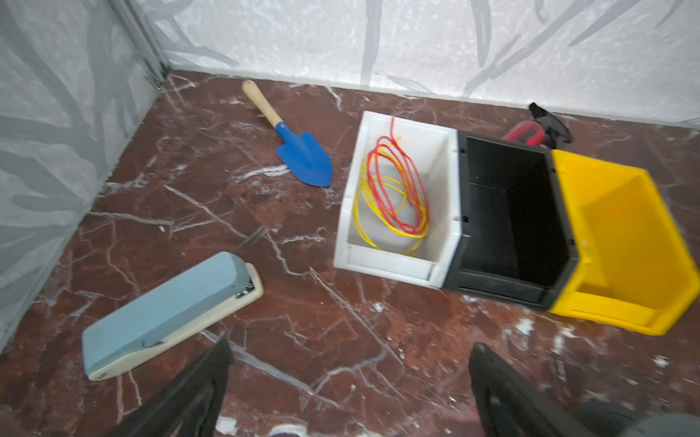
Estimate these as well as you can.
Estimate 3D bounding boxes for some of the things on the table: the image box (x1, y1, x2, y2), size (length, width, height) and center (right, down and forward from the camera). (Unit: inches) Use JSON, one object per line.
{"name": "light blue stapler", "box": [82, 252, 263, 381], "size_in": [5.7, 1.5, 2.6], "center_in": [-6.4, 3.3, 9.3]}
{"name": "black plastic bin", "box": [444, 132, 578, 310], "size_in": [6.9, 4.6, 3.2], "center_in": [6.9, 0.1, 11.9]}

